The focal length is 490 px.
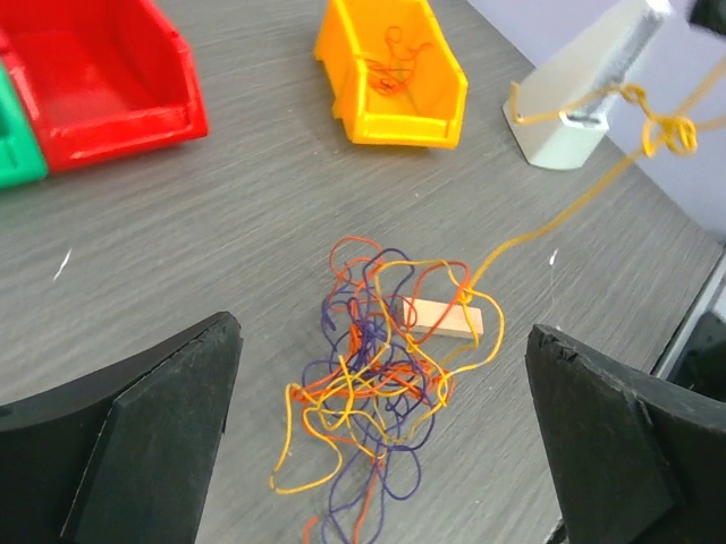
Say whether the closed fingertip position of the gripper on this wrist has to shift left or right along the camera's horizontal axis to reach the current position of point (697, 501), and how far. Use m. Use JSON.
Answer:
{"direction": "right", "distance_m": 0.040}

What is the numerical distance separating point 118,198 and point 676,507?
0.405 m

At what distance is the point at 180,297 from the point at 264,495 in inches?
5.92

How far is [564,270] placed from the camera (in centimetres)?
51.5

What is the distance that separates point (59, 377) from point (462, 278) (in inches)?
12.79

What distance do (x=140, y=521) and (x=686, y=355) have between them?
22.17 inches

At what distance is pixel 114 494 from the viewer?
0.276 feet

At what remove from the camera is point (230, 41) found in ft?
1.713

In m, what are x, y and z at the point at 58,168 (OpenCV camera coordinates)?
(-0.212, -0.073, 0.354)

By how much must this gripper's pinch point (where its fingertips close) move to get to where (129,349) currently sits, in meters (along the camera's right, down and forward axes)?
(-0.160, 0.033, 0.185)

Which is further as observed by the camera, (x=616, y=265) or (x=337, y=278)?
(x=616, y=265)

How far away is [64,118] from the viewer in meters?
0.406

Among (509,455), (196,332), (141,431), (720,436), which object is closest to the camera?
(720,436)

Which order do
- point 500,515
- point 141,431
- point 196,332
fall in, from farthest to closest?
point 500,515 → point 196,332 → point 141,431

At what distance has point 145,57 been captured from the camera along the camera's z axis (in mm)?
427

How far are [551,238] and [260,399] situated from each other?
0.362m

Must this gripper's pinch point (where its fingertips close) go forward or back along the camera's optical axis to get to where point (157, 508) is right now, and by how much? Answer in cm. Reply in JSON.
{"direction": "back", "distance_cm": 5.0}

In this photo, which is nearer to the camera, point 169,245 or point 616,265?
point 169,245

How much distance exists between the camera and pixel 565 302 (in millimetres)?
491

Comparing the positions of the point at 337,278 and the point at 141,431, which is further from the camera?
the point at 337,278

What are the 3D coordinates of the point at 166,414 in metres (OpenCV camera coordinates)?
(-0.040, 0.029, 0.103)

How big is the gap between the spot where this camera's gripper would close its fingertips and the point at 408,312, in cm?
25.8

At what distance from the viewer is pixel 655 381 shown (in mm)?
94

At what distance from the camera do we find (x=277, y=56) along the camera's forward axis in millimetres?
535

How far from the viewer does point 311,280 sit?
0.406m

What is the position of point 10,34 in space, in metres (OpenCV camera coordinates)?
(-0.296, -0.200, 0.428)

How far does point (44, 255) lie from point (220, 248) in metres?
0.116
